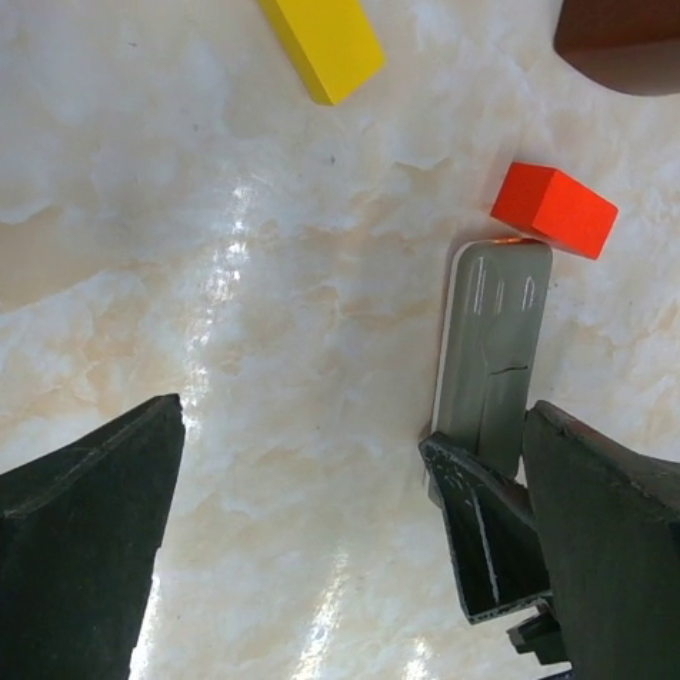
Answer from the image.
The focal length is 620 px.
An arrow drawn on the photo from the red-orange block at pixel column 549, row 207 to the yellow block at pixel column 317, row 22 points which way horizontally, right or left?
Left
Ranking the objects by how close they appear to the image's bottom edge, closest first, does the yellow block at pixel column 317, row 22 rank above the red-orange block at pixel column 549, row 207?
No
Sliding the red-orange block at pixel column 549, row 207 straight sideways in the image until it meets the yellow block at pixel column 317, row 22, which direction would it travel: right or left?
Left
